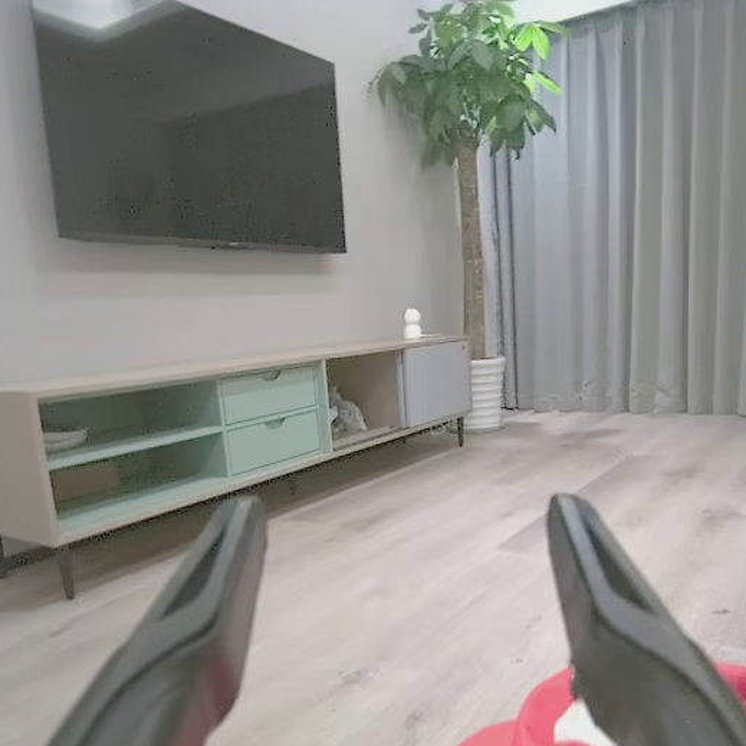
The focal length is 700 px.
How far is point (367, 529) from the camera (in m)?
2.120
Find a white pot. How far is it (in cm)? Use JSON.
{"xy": [483, 393], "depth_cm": 349.2}
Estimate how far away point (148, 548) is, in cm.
205.5
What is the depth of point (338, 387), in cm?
295.6
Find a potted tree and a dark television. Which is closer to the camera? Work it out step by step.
Potted tree: at (473, 78), depth ≈ 306.6 cm
Dark television: at (190, 120), depth ≈ 217.0 cm
Compare the depths: 217.0 < 306.6
Answer: dark television
